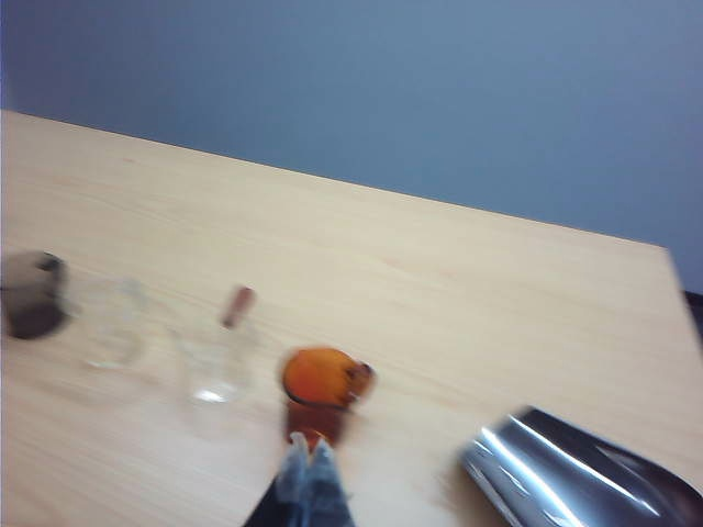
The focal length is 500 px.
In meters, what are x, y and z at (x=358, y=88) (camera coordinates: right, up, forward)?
(0.001, 0.243, 0.701)

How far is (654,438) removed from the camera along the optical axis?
1.377 feet

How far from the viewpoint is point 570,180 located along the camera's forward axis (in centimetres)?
68.2

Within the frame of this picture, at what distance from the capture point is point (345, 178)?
0.785 meters

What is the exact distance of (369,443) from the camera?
0.393 meters

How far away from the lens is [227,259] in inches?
23.02

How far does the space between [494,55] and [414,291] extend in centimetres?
31.7

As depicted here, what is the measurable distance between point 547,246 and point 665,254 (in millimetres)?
162

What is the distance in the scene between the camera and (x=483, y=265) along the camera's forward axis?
2.035ft

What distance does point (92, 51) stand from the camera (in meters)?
0.803

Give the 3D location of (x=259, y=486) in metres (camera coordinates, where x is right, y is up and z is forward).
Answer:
(-0.069, -0.159, 0.355)

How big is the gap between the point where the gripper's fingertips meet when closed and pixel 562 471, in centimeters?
33.2

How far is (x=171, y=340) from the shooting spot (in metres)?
0.469

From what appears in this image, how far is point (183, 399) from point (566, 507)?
300 mm

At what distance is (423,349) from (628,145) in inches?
15.51

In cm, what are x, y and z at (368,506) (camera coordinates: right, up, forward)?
(0.7, -17.1, 35.0)

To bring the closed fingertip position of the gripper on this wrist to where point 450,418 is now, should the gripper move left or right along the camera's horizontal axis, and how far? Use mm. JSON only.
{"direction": "right", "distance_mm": 87}

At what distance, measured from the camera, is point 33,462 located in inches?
13.97

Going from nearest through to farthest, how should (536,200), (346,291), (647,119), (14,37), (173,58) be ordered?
(346,291), (647,119), (536,200), (173,58), (14,37)

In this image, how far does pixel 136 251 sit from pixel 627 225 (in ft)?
2.099

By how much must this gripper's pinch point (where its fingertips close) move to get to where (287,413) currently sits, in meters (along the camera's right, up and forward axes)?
(-0.047, -0.083, 0.300)

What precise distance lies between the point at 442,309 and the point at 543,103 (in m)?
0.309

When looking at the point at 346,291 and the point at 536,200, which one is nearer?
the point at 346,291

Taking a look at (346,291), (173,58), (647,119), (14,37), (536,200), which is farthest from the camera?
(14,37)

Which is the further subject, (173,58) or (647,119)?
(173,58)

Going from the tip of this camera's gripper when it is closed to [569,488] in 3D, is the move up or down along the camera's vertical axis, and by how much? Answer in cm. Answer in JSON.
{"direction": "down", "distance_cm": 12.3}
